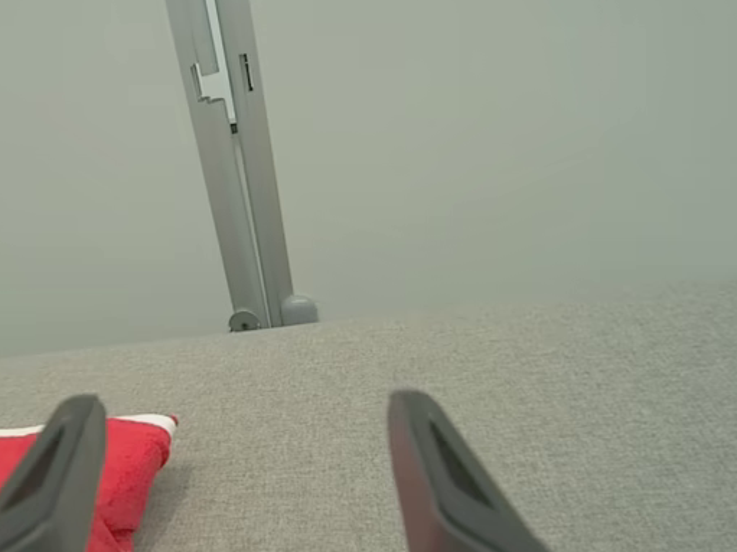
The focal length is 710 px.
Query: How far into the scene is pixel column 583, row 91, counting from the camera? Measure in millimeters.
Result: 745 millimeters
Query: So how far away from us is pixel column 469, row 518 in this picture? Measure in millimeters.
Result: 84 millimeters
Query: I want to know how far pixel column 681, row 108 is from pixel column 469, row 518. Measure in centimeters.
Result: 75.1 centimeters
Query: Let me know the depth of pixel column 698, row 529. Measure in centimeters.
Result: 27.2 centimeters
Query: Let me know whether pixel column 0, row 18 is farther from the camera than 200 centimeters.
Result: no
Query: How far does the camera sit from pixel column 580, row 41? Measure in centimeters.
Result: 72.8 centimeters
